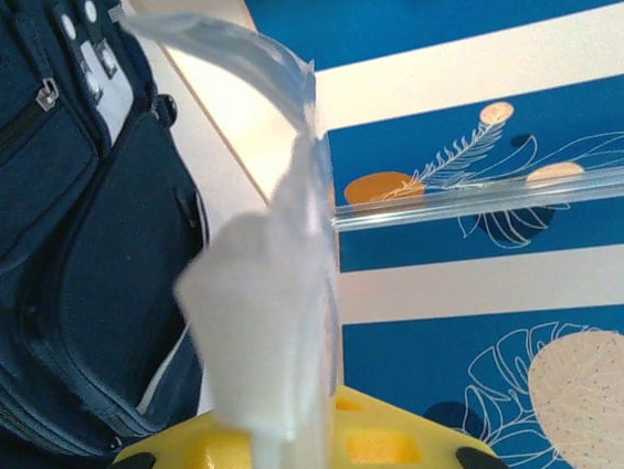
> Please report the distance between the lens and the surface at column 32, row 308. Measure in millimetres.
Roughly 203 millimeters
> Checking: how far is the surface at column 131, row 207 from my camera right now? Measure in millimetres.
Roughly 292 millimeters
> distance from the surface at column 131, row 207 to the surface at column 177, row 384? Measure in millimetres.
Roughly 132 millimeters
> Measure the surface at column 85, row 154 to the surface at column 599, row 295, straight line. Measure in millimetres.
Roughly 846 millimeters
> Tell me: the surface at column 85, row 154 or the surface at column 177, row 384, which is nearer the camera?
The surface at column 85, row 154
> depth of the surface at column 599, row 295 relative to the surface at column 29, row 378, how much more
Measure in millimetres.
Roughly 574 millimeters
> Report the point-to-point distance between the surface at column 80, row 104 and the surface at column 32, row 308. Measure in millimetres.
Roughly 122 millimeters
